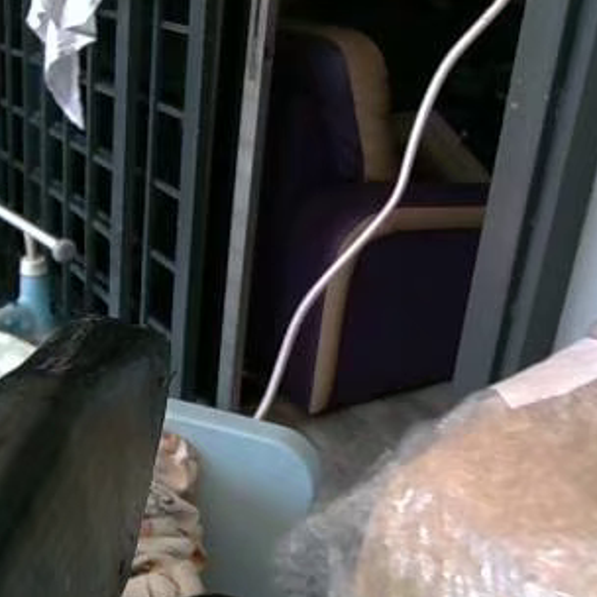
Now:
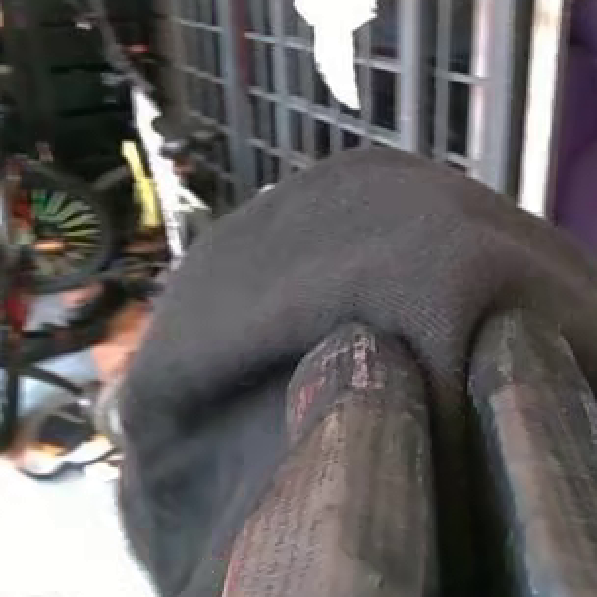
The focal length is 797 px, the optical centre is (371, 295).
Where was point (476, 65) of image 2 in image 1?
[186, 101]
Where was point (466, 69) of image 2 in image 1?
[180, 104]
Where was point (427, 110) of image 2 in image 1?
[138, 138]
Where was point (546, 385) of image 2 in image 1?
on the gripper
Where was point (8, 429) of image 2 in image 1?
out of view
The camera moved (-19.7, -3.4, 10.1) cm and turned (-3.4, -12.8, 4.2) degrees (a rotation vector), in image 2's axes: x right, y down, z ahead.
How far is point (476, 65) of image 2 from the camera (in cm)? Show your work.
Match in image 1: (186, 101)
Lens distortion: small
With the camera's turn undone = (186, 101) rotated by (3.4, 12.8, -4.2) degrees = (351, 64)
Disparity in x = 351 − 476 = -125 px
Pixels from centre = 351 − 371 = -20 px
Depth = (focal length × move right − pixels from centre × move ahead) / disparity = (797 × (-19.7) − (-20) × 10.1) / (-125) = (-15700.9 − (-202)) / (-125) = -15498.9 / (-125) = 124.0 cm
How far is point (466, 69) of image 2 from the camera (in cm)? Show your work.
Match in image 1: (180, 104)
Lens distortion: small
With the camera's turn undone = (180, 104) rotated by (3.4, 12.8, -4.2) degrees = (345, 67)
Disparity in x = 345 − 466 = -121 px
Pixels from centre = 345 − 371 = -26 px
Depth = (focal length × move right − pixels from centre × move ahead) / disparity = (797 × (-19.7) − (-26) × 10.1) / (-121) = (-15700.9 − (-262.6)) / (-121) = -15438.3 / (-121) = 127.6 cm
